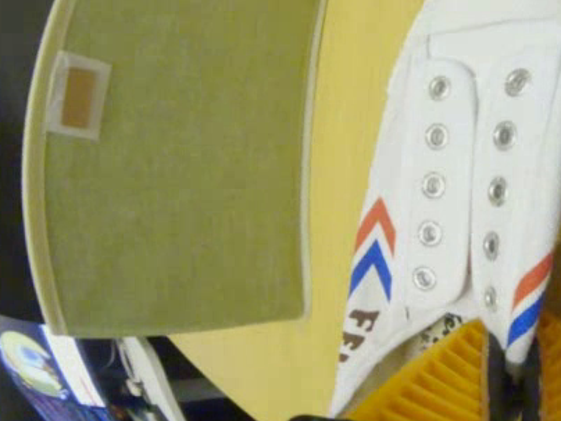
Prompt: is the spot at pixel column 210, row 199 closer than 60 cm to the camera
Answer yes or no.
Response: Yes

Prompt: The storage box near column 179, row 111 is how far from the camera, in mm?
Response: Roughly 232 mm.

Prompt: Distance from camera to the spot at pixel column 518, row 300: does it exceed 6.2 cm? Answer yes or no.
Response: Yes

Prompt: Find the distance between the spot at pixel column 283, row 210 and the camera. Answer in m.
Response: The spot at pixel column 283, row 210 sits about 0.270 m away.

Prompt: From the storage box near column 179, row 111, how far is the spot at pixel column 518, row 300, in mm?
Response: My estimate is 191 mm.

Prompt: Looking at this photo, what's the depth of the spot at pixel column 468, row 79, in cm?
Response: It's 13.1 cm away.

